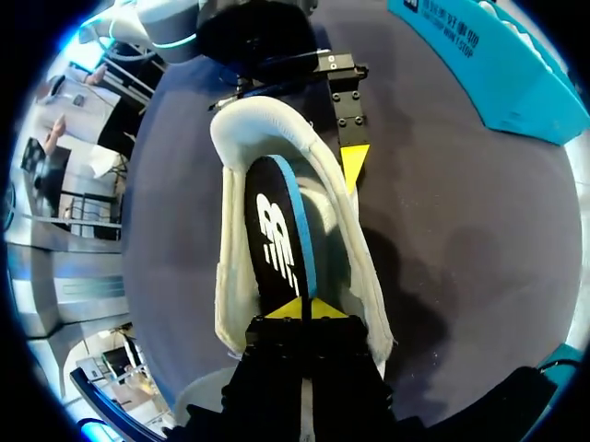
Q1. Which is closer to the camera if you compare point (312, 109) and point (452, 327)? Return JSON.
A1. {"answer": "point (452, 327)"}

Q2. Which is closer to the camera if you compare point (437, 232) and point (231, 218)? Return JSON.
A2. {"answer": "point (231, 218)"}

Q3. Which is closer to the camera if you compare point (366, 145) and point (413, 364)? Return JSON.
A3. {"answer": "point (366, 145)"}

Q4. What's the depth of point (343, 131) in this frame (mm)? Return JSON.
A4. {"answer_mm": 121}

